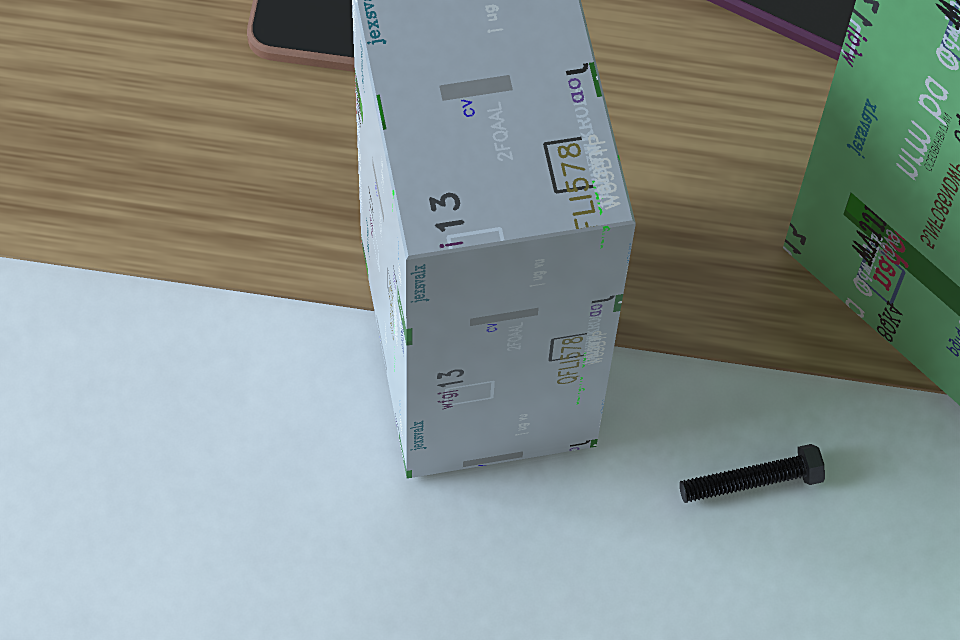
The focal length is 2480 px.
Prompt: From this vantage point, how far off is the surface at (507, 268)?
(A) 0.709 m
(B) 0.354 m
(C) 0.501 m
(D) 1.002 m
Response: A

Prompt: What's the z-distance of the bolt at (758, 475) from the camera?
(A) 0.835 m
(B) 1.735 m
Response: A

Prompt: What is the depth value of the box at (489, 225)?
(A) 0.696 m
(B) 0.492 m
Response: A

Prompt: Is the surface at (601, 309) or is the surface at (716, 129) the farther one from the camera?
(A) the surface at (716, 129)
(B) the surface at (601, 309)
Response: A

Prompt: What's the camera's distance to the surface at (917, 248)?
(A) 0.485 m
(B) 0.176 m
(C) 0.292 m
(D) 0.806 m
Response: D

